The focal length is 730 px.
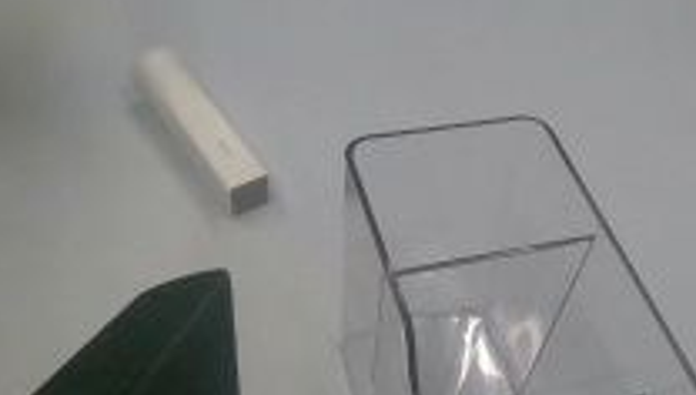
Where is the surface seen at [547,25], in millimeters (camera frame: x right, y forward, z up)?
(116, 423, 99)

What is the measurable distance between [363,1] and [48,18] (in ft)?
0.544

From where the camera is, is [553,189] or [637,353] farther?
[553,189]

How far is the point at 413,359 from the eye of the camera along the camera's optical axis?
0.542 feet

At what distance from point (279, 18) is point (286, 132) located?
3.51 inches

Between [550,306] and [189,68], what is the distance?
21.1 centimetres

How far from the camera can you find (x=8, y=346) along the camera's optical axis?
10.53 inches

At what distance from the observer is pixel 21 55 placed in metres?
0.377

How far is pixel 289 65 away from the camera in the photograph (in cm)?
38.4

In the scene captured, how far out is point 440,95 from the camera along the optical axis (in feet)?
1.232

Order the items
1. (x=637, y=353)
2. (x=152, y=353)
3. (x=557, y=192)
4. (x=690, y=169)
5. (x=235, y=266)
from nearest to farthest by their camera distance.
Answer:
(x=152, y=353) < (x=637, y=353) < (x=557, y=192) < (x=235, y=266) < (x=690, y=169)

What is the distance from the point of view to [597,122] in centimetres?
36.8

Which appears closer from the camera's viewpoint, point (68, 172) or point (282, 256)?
point (282, 256)

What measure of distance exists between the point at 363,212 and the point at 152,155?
0.579ft

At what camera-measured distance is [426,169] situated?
0.697ft

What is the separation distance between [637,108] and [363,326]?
23.1cm

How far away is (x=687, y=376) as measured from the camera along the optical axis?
0.512ft

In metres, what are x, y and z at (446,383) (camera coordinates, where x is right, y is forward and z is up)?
(0.037, 0.265, -0.069)

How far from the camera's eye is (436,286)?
0.191 m

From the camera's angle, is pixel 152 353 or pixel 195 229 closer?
pixel 152 353

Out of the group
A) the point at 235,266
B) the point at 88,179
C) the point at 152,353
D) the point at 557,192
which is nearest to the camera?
the point at 152,353

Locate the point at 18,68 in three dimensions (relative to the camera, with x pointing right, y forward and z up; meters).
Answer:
(-0.157, 0.370, 0.061)

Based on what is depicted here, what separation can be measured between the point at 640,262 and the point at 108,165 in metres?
0.237
